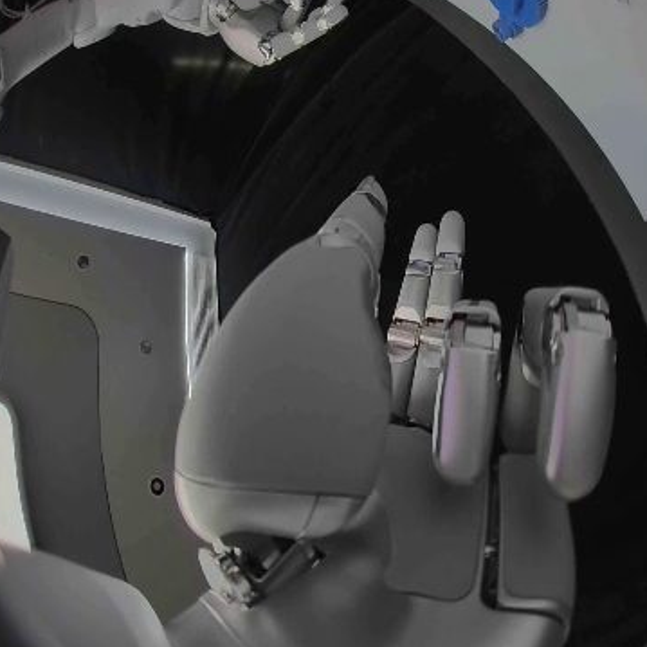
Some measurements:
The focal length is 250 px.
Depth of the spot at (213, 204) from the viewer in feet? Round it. The depth is 6 ft.
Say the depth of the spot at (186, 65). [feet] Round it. The camera is 3 ft from the spot at (186, 65).
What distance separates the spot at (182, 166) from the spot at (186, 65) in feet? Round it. About 2 ft.
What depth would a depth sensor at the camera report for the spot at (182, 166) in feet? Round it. That's 5 ft.
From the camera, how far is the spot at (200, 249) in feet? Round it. Around 5 ft.
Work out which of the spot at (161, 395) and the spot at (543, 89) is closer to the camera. Should be the spot at (543, 89).
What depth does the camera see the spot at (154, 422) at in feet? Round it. It's roughly 4 ft from the lens.
